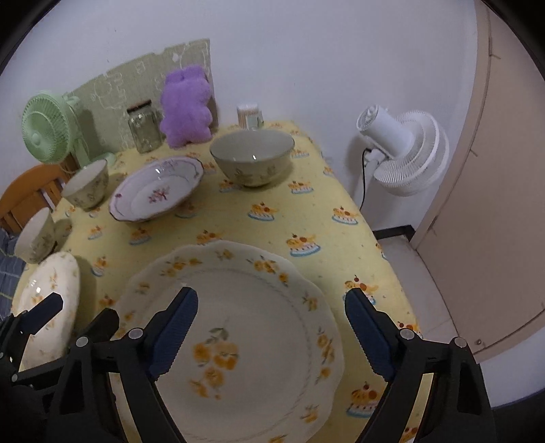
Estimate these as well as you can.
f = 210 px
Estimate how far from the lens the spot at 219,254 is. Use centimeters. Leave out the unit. 20.9
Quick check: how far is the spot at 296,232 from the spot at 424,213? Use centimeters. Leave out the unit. 115.7
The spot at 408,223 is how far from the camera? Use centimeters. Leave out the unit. 109.8
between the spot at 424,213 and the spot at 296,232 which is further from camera spot at 424,213
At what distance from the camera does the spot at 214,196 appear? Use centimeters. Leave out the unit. 32.0
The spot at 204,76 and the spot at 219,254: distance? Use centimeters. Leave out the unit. 48.4
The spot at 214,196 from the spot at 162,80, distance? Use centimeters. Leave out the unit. 42.5
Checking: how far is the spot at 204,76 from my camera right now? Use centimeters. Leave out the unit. 40.9
